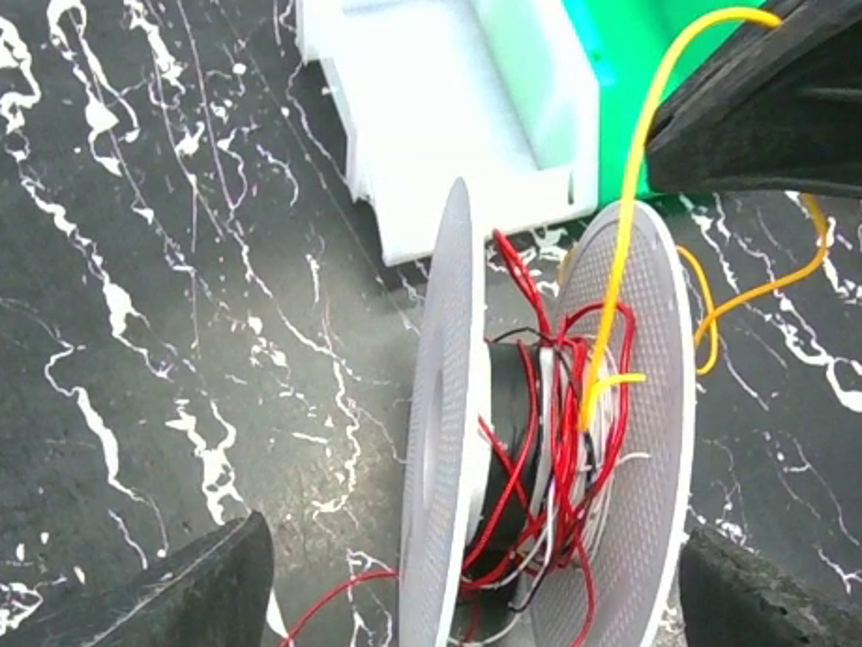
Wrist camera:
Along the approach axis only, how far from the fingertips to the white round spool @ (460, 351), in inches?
approx. 3 inches
